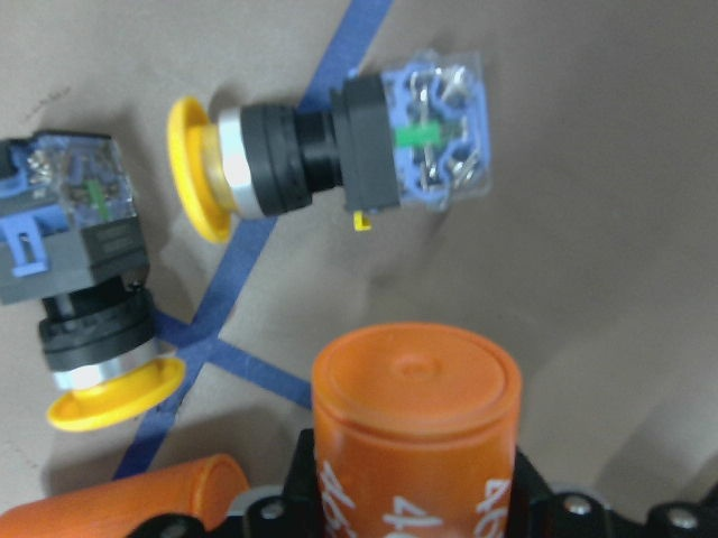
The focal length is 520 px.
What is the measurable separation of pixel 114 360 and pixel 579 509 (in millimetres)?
121

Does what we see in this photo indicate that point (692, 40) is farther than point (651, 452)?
No

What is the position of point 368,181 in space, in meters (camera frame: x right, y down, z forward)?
(0.002, -0.022, 0.129)

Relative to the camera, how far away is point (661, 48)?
15.0 cm

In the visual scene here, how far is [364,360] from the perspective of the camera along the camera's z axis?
126 millimetres

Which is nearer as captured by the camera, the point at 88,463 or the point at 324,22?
the point at 324,22

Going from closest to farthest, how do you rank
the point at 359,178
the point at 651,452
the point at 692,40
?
the point at 359,178 < the point at 692,40 < the point at 651,452

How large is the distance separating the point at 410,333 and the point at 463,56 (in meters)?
0.08

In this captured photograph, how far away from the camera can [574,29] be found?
14.8cm

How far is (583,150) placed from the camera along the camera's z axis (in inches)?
6.26

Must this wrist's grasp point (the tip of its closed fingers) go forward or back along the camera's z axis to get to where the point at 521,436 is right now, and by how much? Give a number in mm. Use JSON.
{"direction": "forward", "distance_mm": 33}

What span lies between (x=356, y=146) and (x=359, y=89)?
0.01m

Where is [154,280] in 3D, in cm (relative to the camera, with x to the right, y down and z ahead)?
(-6.9, 0.3, 17.2)

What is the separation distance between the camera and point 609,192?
0.16 m

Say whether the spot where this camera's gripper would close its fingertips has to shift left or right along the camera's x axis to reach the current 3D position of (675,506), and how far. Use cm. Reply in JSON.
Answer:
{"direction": "right", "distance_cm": 5.1}

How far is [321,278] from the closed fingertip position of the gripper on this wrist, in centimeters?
6.2

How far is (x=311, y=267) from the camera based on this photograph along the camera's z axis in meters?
0.17

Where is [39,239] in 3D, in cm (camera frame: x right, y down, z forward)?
(-8.1, -0.8, 13.1)

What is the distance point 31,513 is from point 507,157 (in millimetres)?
198

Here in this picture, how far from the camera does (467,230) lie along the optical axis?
0.17m

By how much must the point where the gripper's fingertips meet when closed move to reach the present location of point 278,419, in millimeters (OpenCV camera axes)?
(-43, -3, 30)

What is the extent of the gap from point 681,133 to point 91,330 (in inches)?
7.11

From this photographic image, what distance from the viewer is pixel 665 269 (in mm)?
172

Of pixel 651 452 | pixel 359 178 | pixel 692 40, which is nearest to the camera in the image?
pixel 359 178

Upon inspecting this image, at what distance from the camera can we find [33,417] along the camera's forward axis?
0.19 meters

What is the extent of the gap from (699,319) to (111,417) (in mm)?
190

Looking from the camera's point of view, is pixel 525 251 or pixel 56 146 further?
pixel 525 251
